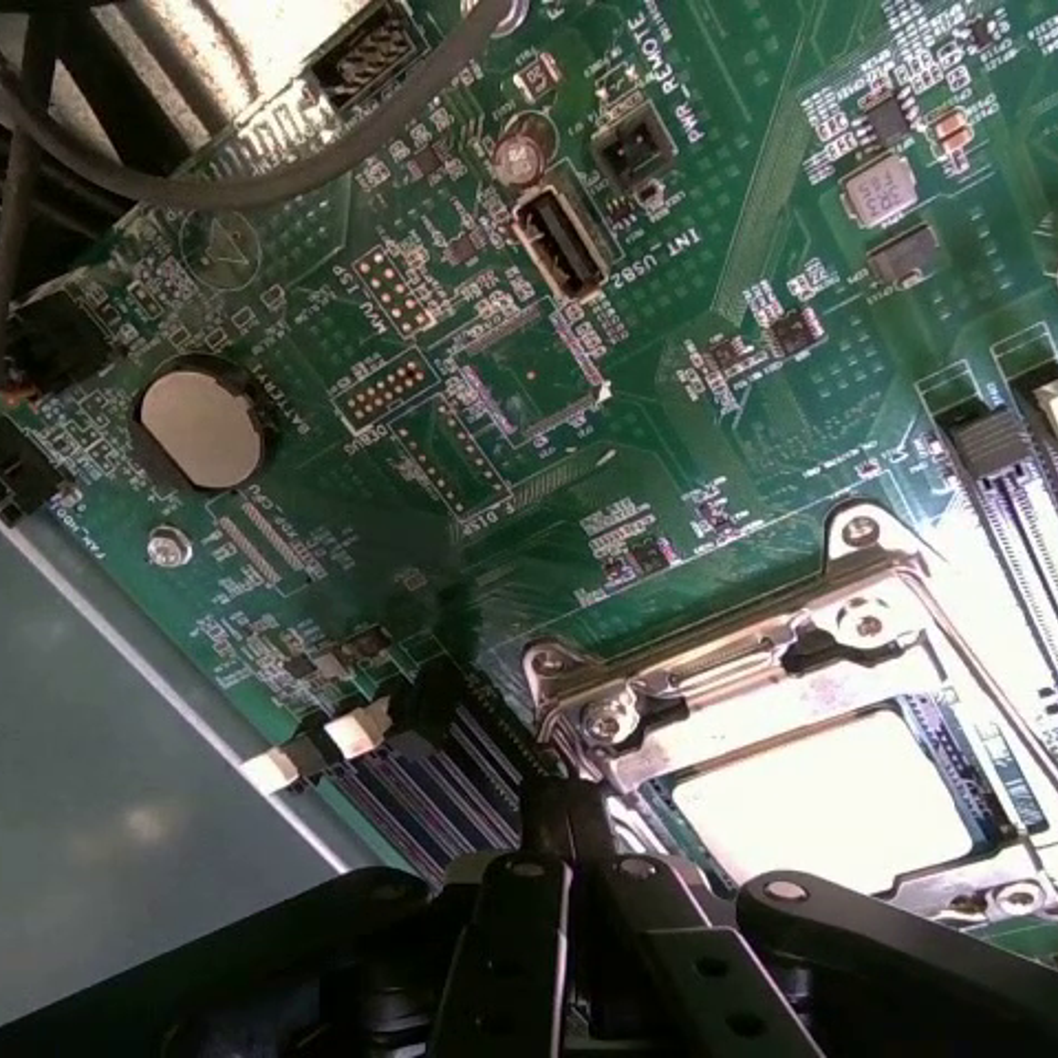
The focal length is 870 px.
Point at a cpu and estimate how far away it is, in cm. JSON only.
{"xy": [843, 801], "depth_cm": 14.9}
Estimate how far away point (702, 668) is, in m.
0.142
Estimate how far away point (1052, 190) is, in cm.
10.4
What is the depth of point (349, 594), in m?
0.154
